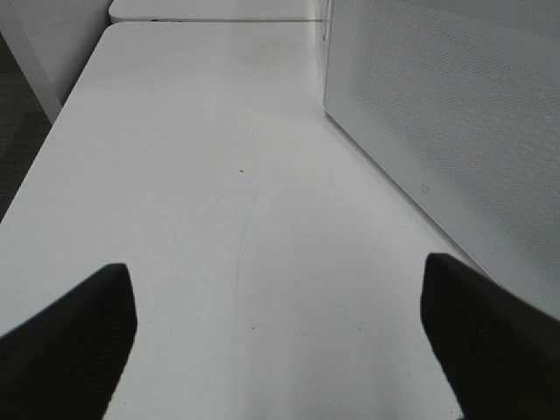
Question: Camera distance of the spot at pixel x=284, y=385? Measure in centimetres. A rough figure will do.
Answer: 34 centimetres

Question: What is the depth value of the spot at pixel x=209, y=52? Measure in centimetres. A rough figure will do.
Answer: 66 centimetres

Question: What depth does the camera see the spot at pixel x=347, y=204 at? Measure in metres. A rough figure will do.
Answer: 0.46 metres

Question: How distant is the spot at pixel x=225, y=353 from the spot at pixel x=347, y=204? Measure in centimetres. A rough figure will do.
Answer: 20 centimetres

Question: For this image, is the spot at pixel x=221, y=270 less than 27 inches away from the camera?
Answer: yes

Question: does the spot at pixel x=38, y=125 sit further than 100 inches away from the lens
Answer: no

